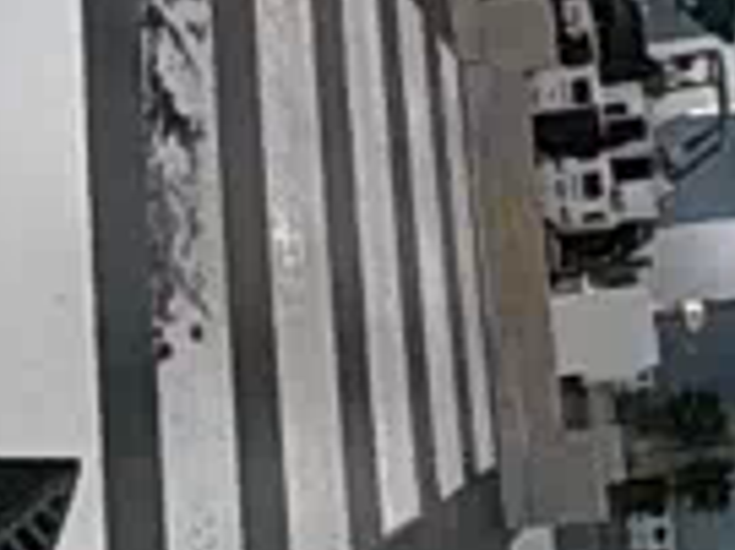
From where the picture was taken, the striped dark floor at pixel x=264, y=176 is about 325 centimetres away.
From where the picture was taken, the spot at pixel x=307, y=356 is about 346 centimetres away.
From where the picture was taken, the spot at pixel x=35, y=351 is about 60 centimetres away.
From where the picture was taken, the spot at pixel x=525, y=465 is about 670 centimetres away.
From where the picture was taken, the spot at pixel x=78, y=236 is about 65 centimetres away.
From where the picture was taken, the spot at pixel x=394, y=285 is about 459 centimetres away.
